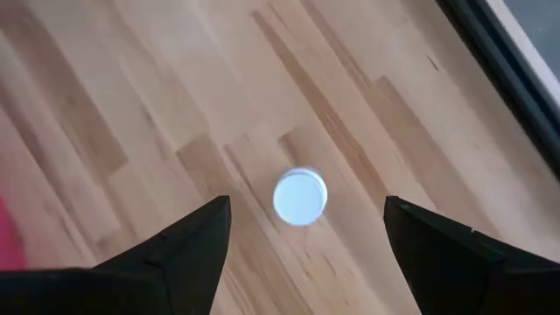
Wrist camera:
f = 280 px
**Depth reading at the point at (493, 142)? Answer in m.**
About 0.247 m

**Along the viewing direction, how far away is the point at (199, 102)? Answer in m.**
About 0.272 m

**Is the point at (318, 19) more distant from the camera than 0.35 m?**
Nope

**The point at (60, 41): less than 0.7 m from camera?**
Yep

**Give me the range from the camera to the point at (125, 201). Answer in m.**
About 0.283 m

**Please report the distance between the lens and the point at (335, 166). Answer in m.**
About 0.261 m

